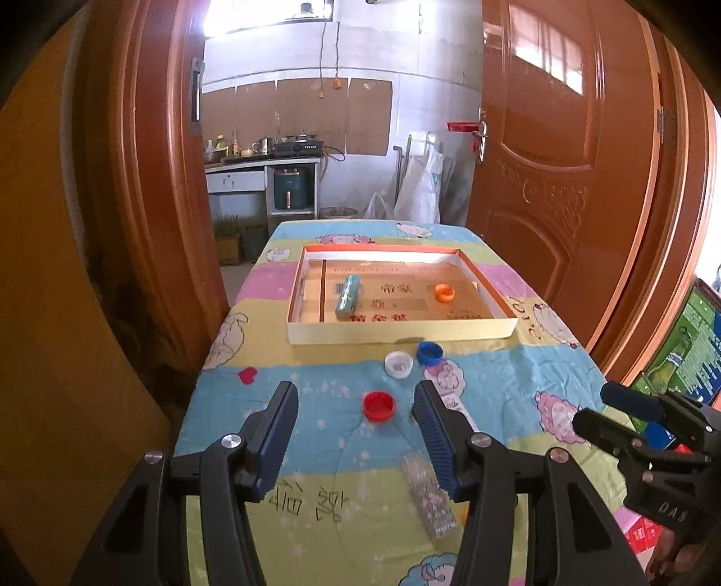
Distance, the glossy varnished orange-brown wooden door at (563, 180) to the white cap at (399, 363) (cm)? ~73.6 centimeters
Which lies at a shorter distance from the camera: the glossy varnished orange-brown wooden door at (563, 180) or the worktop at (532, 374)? Pretty sure it's the worktop.
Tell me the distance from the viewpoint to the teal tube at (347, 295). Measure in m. It's roughly 0.383 meters from the lens.
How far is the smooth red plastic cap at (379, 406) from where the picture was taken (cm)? About 25.3 centimeters.
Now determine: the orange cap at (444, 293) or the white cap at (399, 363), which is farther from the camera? It would be the orange cap.
